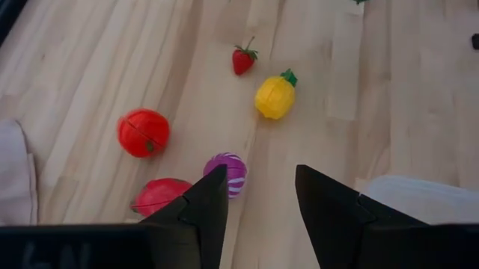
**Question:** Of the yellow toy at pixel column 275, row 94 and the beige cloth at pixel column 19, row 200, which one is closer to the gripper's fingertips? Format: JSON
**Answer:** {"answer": "yellow toy"}

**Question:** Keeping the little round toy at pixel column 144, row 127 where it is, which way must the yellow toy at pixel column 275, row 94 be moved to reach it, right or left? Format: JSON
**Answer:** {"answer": "left"}

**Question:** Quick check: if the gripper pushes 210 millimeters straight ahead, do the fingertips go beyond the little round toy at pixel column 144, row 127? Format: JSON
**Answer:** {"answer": true}

